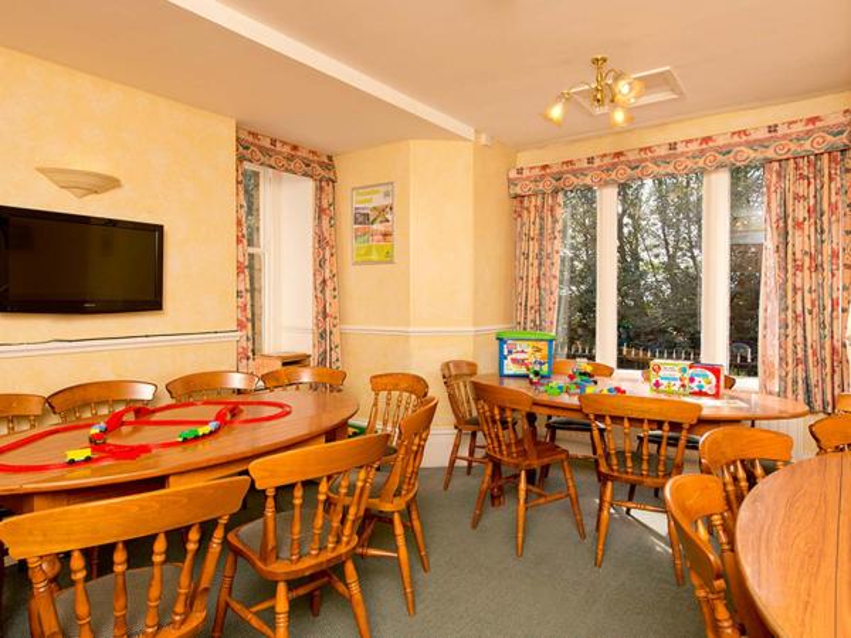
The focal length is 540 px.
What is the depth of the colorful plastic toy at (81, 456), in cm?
181.5
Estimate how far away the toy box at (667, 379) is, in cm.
300.2
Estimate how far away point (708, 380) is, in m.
2.931
